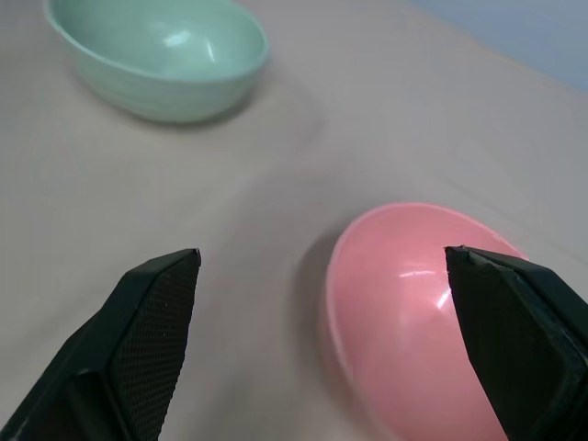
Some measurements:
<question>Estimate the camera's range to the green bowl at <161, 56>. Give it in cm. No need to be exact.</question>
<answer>About 30cm.</answer>
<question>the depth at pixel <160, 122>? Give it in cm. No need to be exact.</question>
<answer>About 26cm.</answer>
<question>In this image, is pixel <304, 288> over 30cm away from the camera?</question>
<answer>No.</answer>
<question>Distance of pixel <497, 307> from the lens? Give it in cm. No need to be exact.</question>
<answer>About 7cm.</answer>
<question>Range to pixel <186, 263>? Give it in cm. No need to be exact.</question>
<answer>About 9cm.</answer>
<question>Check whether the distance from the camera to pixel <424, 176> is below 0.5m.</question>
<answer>Yes.</answer>
